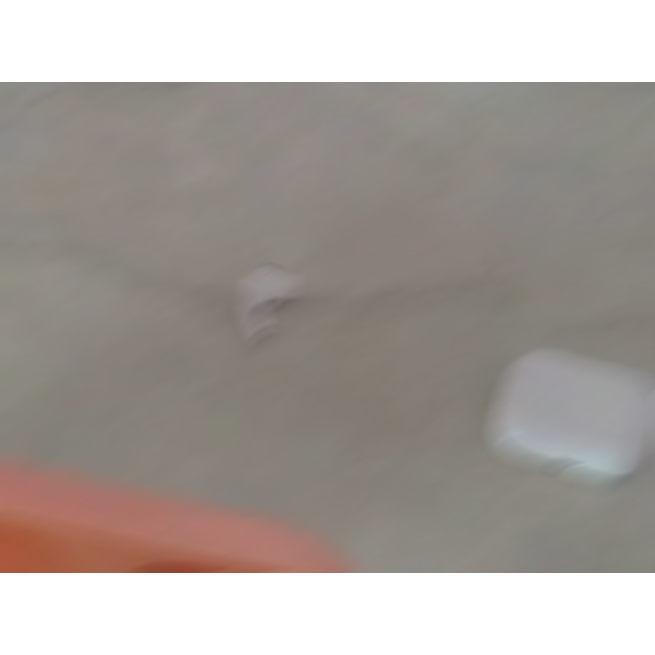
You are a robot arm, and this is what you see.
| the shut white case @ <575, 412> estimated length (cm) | 6.0 |
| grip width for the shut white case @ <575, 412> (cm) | 4.2 |
